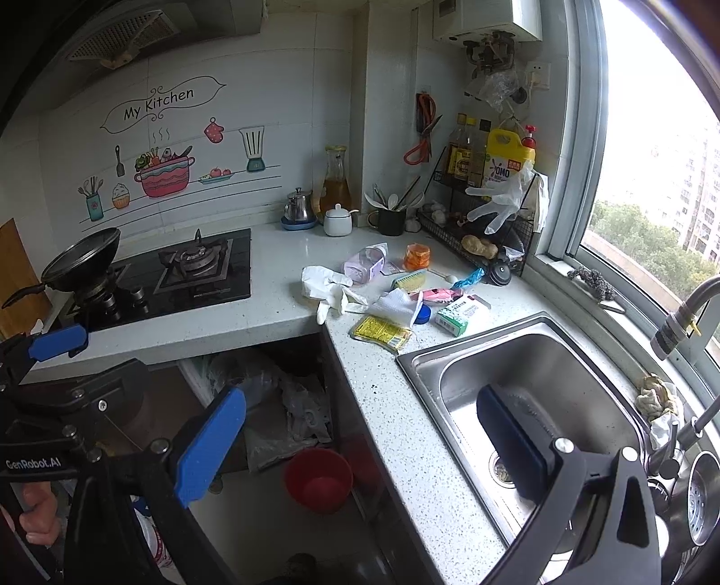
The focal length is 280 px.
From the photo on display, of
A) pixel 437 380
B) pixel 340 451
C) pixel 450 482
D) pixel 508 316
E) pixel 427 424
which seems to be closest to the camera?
pixel 450 482

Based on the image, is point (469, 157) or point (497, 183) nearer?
point (497, 183)

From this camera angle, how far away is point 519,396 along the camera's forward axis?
595 millimetres

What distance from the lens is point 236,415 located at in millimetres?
97

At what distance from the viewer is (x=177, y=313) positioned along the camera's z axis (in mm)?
518

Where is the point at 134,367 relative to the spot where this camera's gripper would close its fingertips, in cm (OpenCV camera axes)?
(-11.5, -0.6, -2.9)

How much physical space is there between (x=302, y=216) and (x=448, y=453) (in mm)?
815

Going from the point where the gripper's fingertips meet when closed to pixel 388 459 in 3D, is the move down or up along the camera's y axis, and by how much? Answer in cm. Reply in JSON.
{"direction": "down", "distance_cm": 15.7}

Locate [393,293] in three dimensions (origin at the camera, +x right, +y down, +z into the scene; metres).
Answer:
(0.064, -0.027, 0.548)

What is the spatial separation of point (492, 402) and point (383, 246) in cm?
67.7

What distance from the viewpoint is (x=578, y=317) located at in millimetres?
530

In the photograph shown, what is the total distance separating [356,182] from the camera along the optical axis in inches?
34.57

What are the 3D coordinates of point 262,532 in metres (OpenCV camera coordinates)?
(-0.378, 0.859, 0.732)

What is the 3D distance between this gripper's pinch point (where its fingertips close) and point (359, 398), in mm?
275

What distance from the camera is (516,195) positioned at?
21.11 inches

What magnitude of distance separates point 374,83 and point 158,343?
0.899 meters

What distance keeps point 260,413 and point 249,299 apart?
0.463 metres

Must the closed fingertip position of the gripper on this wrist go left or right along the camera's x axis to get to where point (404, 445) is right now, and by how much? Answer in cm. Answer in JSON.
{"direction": "right", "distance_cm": 5.5}

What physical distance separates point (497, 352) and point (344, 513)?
843 mm

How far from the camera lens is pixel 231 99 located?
2.086ft

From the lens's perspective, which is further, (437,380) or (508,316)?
(508,316)

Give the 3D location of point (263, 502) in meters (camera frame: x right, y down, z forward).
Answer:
(-0.387, 0.775, 0.834)

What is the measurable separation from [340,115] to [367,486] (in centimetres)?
114.6

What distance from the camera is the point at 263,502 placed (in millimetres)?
836

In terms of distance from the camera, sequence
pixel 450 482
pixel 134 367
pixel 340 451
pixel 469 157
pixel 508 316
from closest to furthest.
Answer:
pixel 134 367, pixel 450 482, pixel 508 316, pixel 469 157, pixel 340 451

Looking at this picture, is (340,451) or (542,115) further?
(340,451)

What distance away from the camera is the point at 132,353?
0.420 meters
